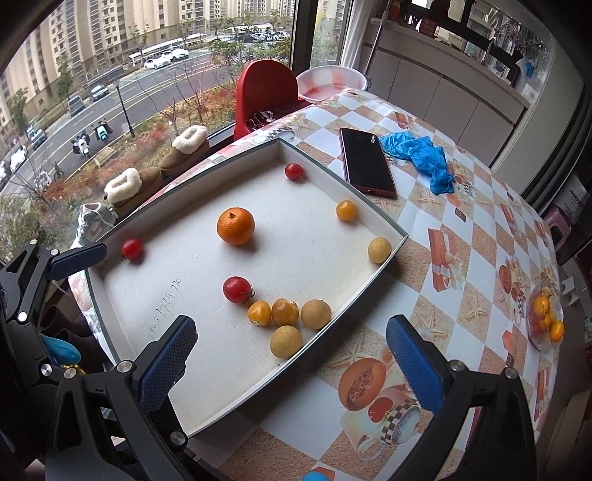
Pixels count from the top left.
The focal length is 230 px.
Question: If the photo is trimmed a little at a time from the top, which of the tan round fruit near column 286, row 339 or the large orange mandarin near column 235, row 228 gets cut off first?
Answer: The large orange mandarin.

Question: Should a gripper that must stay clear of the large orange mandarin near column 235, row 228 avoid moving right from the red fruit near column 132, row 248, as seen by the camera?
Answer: Yes.

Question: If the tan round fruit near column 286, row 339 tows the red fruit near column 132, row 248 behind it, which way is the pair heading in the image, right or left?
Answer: Right.

